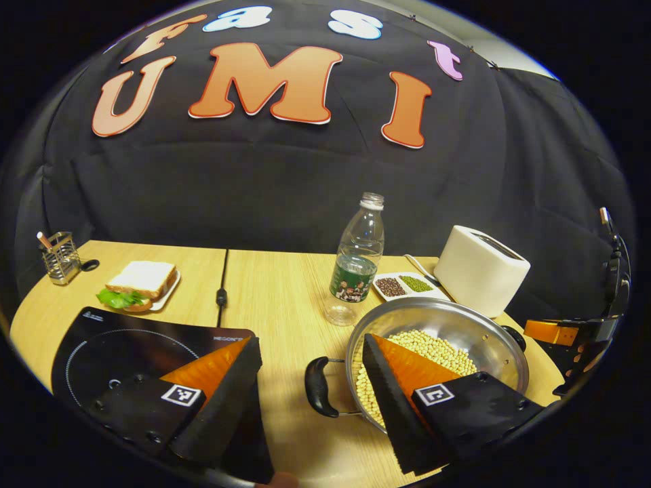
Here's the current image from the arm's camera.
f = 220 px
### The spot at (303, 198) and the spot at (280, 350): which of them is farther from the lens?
The spot at (303, 198)

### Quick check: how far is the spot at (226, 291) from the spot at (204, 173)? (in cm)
35.4 centimetres

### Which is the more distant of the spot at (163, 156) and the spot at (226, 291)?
The spot at (163, 156)

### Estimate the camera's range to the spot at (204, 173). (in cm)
46.9 centimetres

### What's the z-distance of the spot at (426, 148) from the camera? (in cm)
52.5 centimetres

